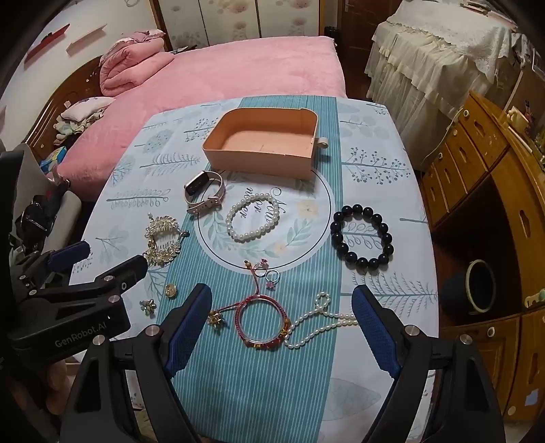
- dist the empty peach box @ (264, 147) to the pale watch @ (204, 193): 0.13 meters
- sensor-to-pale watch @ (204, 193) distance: 0.32 meters
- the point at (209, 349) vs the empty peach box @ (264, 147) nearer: the point at (209, 349)
